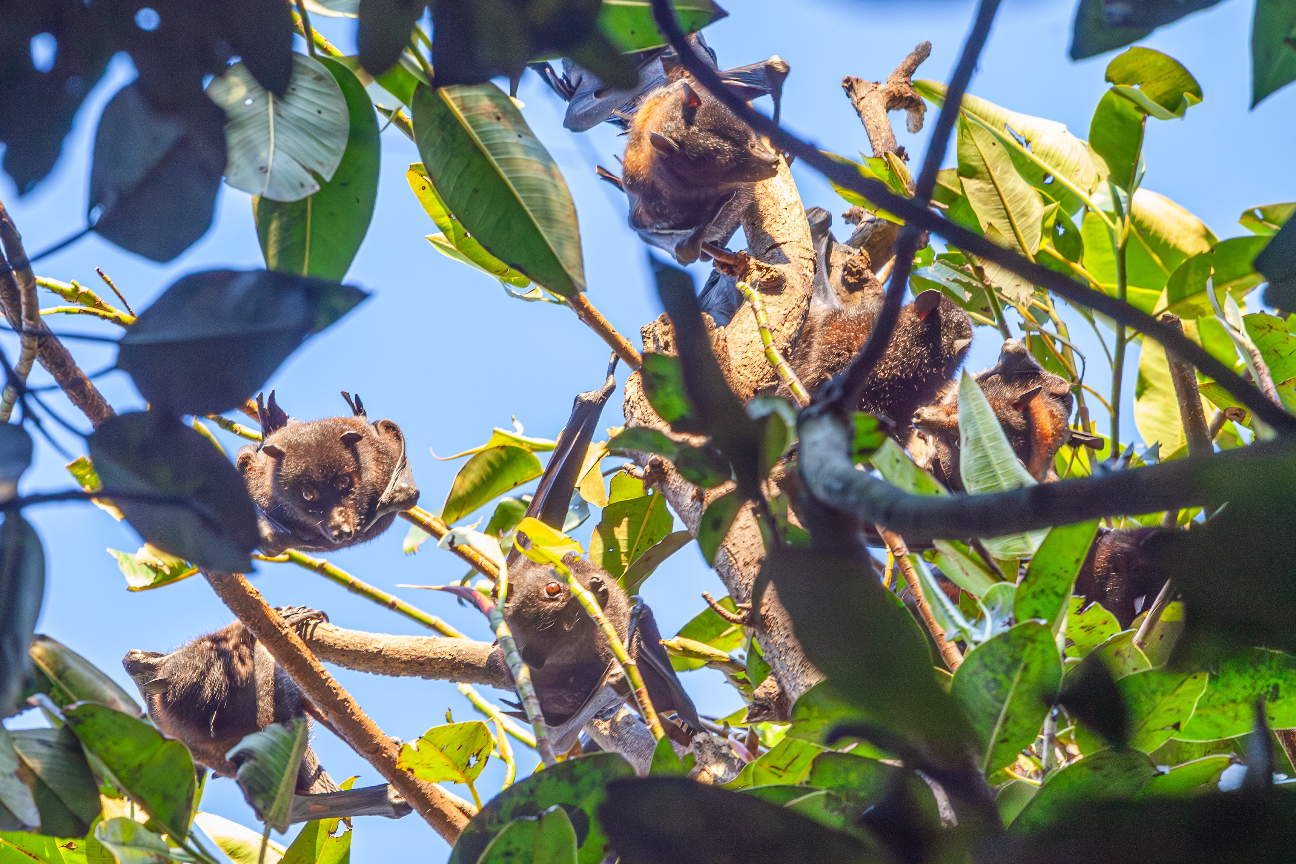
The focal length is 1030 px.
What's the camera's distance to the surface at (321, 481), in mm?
1219 mm.

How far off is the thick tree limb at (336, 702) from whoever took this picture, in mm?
843 mm.

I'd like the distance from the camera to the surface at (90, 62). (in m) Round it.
0.50 m.

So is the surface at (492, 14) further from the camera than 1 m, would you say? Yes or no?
No.

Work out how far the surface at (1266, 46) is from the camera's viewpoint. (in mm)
498 mm.

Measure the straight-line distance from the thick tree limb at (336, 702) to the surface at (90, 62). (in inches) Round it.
21 in.

